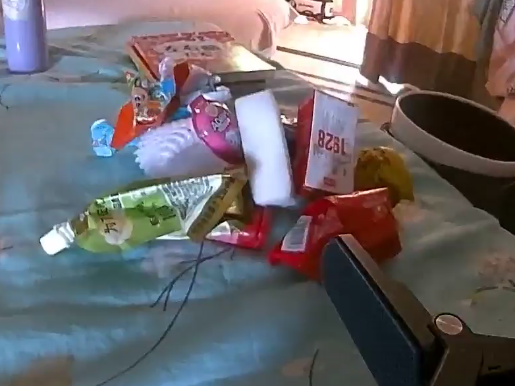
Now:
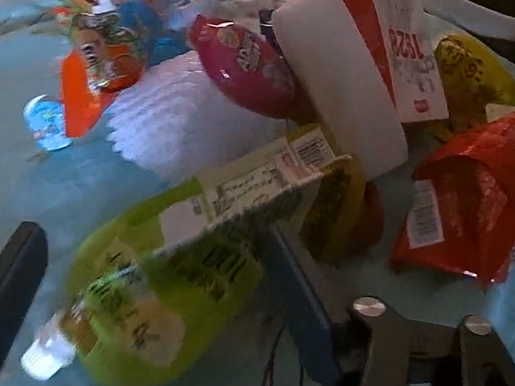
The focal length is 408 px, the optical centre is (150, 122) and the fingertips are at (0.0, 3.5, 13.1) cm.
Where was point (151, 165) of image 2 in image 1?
[150, 169]
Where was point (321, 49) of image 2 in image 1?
[255, 127]
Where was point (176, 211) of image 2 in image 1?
[152, 187]
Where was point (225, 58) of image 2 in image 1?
[205, 121]
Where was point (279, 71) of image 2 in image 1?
[236, 137]
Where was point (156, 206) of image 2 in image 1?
[142, 184]
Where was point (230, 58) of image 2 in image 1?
[208, 121]
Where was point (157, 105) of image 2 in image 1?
[163, 136]
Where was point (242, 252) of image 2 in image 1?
[175, 211]
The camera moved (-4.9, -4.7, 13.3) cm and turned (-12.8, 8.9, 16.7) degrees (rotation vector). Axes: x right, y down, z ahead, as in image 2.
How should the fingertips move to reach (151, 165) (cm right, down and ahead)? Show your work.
Same point in image 1: (150, 169)
Lens distortion: small
Corrected for the turn = (150, 169) rotated by (12.8, -8.9, -16.7) degrees = (87, 86)
Disparity in y = 86 − 165 = -79 px
Pixels from centre = 86 − 122 = -36 px
Depth = (focal length × move down − pixels from centre × move ahead) / disparity = (408 × (-4.7) − (-36) × 13.3) / (-79) = (-1917.6 − (-478.8)) / (-79) = -1438.8 / (-79) = 18.2 cm
Right of the camera = (x − centre x) × depth / focal length = (151 − 150) × 18.2 / 408 = 0.0 cm
Down from the camera = (y − centre y) × depth / focal length = (165 − 122) × 18.2 / 408 = 1.9 cm
From the fingertips = (right, down, depth) − fingertips = (0.0, 1.9, 18.2) − (0.0, 3.5, 13.1) = (0.0, -1.6, 5.1) cm
Is that point where the fingertips would close? no
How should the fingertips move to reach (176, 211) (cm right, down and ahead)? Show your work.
Same point in image 1: (152, 187)
Lens distortion: small
Corrected for the turn = (152, 187) rotated by (12.8, -8.9, -16.7) degrees = (95, 102)
Disparity in y = 102 − 211 = -109 px
Pixels from centre = 102 − 122 = -20 px
Depth = (focal length × move down − pixels from centre × move ahead) / disparity = (408 × (-4.7) − (-20) × 13.3) / (-109) = (-1917.6 − (-266)) / (-109) = -1651.6 / (-109) = 15.2 cm
Right of the camera = (x − centre x) × depth / focal length = (176 − 150) × 15.2 / 408 = 1.0 cm
Down from the camera = (y − centre y) × depth / focal length = (211 − 122) × 15.2 / 408 = 3.3 cm
From the fingertips = (right, down, depth) − fingertips = (1.0, 3.3, 15.2) − (0.0, 3.5, 13.1) = (1.0, -0.2, 2.1) cm
Is that point where the fingertips would close? no
